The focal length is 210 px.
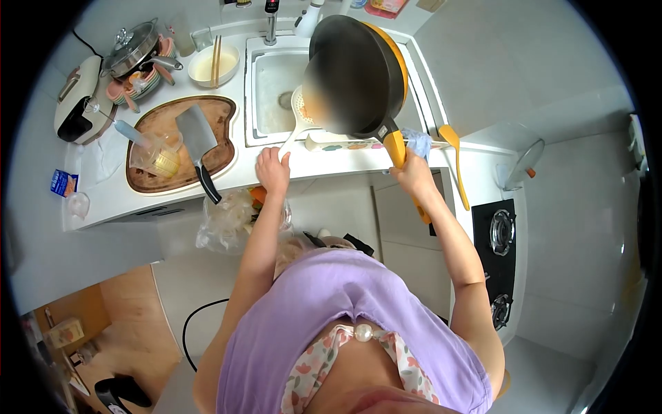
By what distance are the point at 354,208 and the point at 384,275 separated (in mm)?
1130

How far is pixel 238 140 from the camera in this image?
0.495 meters

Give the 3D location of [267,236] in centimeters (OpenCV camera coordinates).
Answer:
(-13.1, 2.9, 42.9)

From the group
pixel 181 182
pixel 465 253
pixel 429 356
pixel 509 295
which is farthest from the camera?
pixel 509 295

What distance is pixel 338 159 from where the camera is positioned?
0.569 m

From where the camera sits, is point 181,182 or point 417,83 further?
point 417,83

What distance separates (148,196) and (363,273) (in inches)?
23.47

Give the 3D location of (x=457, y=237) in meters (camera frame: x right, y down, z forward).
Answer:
(0.232, 0.029, 0.338)

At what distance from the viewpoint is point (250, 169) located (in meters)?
0.507

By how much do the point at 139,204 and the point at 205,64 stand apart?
0.450 metres

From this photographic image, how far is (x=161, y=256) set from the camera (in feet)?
3.528

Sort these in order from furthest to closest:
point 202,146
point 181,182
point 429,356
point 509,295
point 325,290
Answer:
point 509,295 → point 202,146 → point 181,182 → point 325,290 → point 429,356

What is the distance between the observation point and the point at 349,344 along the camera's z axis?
0.631 ft

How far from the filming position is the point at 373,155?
1.888 ft

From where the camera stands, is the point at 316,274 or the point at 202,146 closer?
the point at 316,274

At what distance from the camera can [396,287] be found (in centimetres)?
28.7

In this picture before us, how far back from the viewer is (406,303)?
0.255 m

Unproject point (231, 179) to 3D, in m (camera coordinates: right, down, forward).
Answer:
(-0.248, -0.106, 0.487)

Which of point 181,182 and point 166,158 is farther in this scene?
point 181,182

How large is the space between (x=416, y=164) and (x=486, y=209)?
2.222 ft

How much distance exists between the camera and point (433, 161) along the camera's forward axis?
67.8cm

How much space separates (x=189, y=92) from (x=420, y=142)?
2.299 ft

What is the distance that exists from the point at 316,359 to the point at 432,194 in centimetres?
32.1
